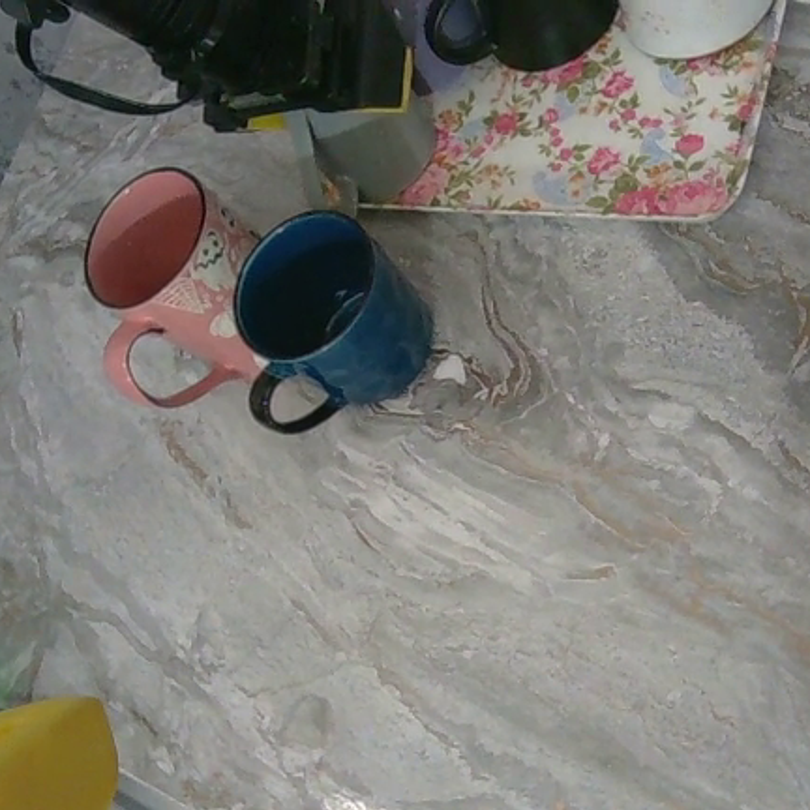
If the blue mug at pixel (x=327, y=310) and the red mug at pixel (x=165, y=254) traded places in a tray, with the blue mug at pixel (x=327, y=310) moving to where the red mug at pixel (x=165, y=254) is, which way in the image would the blue mug at pixel (x=327, y=310) move, left or right?
left
Do you agree or disagree: the gripper isn't to the right of the red mug at pixel (x=165, y=254) in the wrist camera image.
disagree
